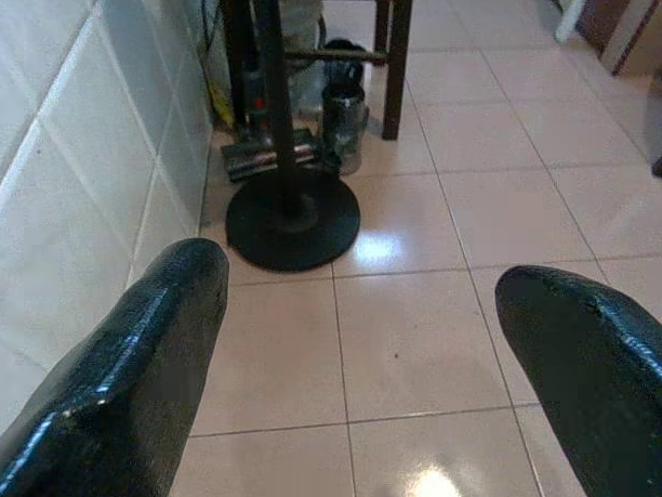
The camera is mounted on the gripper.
Could you figure out which of the spot at (144, 127) and the spot at (307, 358) is farther away?
a) the spot at (144, 127)
b) the spot at (307, 358)
-> b
The spot at (194, 130) — depth?
a) 47.0 cm
b) 24.6 cm
c) 89.8 cm
d) 171.6 cm
-> c
How far back from the lens is the spot at (621, 40)?
a) 121.1 cm
b) 176.7 cm
-> a
Where along the depth axis is the spot at (447, 327), counting from the camera?
a) 741.8 cm
b) 354.9 cm
c) 169.8 cm
d) 81.3 cm
-> d
does the spot at (235, 42) sit further than 50 cm away from the lens
a) No
b) Yes
-> b
Checking: how far is the spot at (406, 269) from my camera right now?
a) 190.9 cm
b) 416.2 cm
c) 87.6 cm
d) 907.4 cm
-> c
